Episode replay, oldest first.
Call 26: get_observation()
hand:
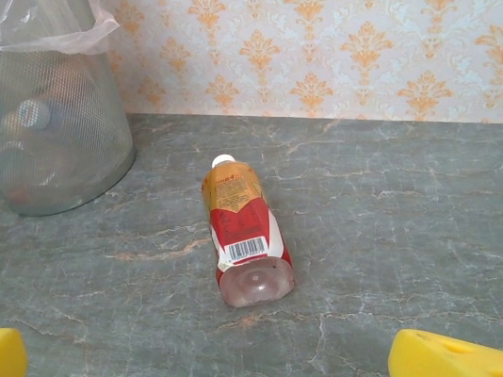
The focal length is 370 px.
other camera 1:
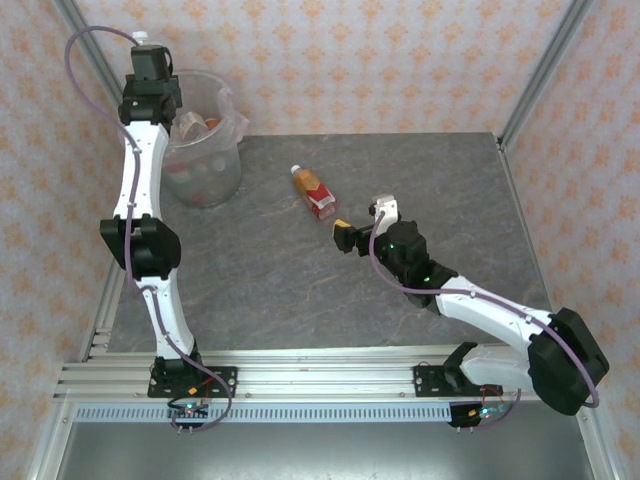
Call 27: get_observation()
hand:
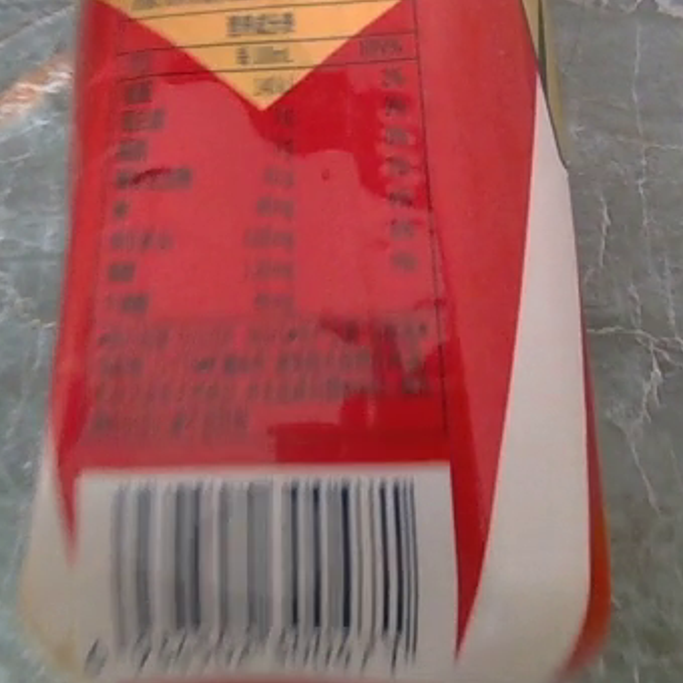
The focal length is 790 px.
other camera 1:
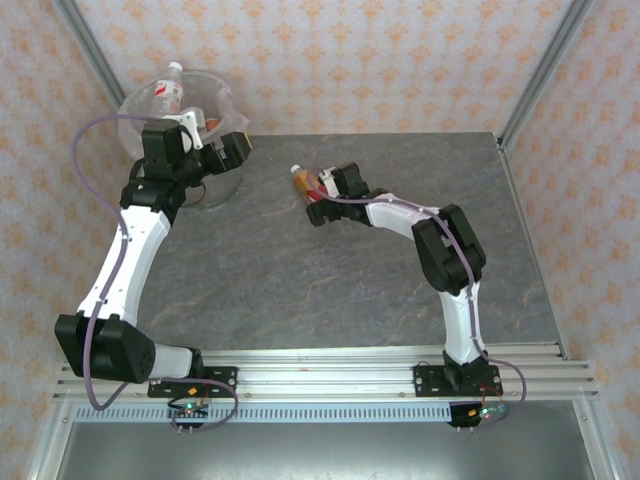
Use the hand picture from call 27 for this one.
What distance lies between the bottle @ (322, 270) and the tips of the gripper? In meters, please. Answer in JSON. {"estimate_m": 0.038}
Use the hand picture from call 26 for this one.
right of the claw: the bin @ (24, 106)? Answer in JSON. {"estimate": false}
